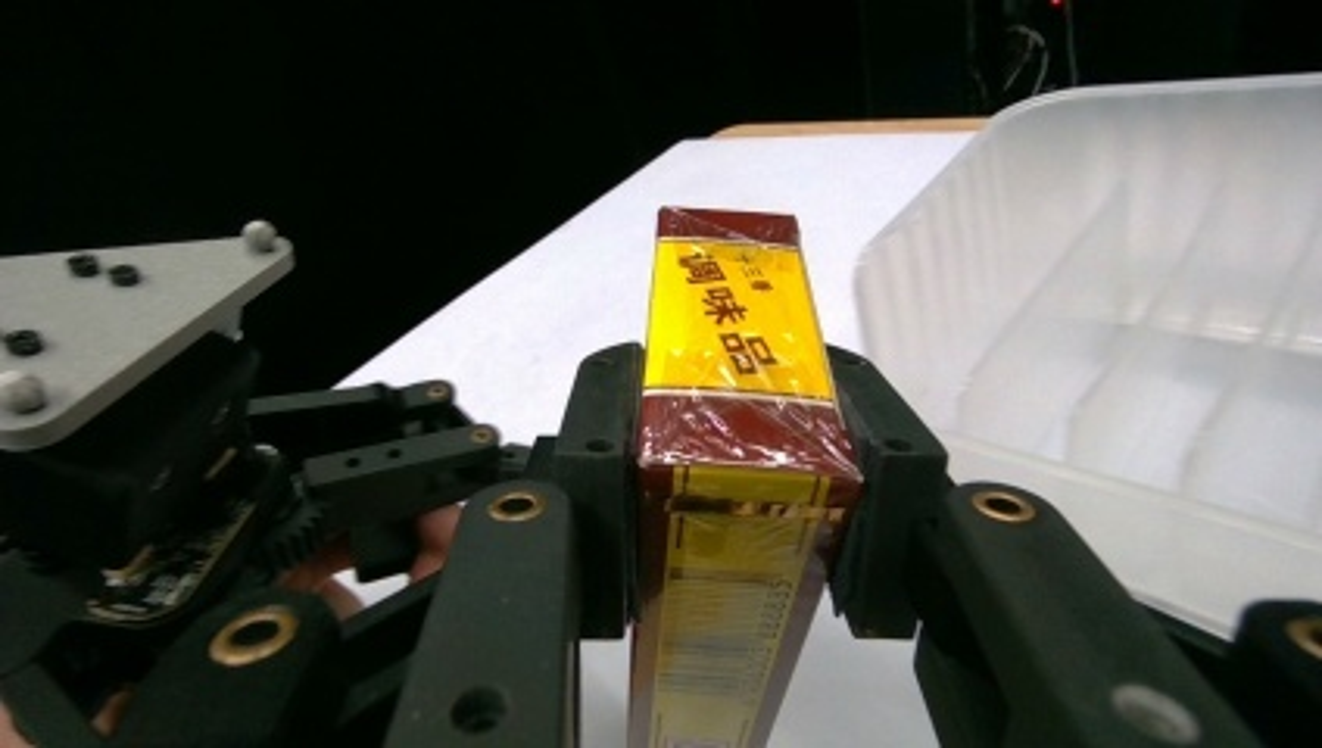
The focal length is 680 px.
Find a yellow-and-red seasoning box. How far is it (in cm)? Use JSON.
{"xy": [746, 453], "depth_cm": 7.5}
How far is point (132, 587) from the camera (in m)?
0.125
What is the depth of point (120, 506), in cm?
11.8
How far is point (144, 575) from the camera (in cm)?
12.8
